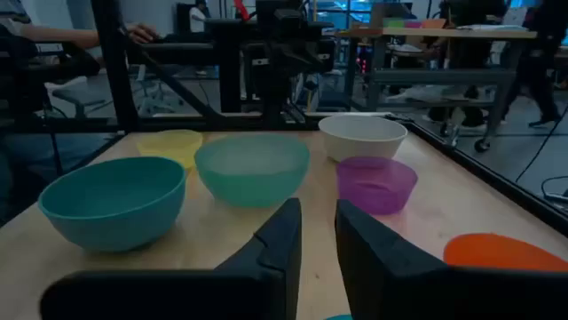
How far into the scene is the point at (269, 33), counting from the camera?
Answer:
0.59 meters
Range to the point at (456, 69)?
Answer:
2.43 meters
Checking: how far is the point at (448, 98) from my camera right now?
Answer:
2.70 meters
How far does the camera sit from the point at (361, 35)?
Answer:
2.33 meters
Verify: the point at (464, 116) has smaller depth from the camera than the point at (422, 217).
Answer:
nope
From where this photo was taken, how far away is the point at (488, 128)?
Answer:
2.69 meters
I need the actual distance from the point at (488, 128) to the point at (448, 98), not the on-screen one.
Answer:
0.47 meters
